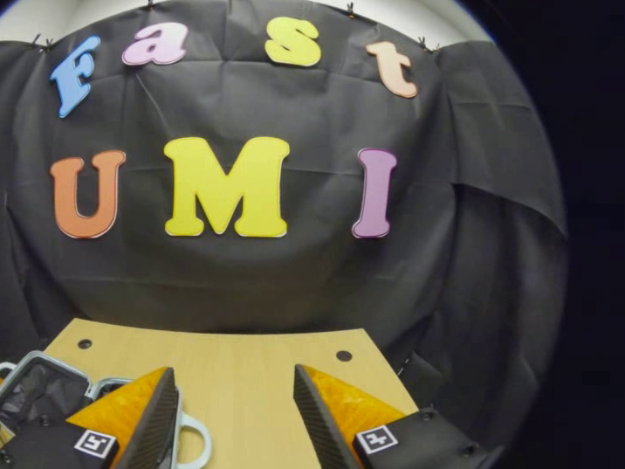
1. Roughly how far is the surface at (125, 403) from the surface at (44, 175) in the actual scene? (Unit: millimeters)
Around 1043 mm, point to point.
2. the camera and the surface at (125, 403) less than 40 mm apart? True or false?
False.
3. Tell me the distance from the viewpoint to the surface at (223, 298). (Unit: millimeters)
Approximately 778 mm.
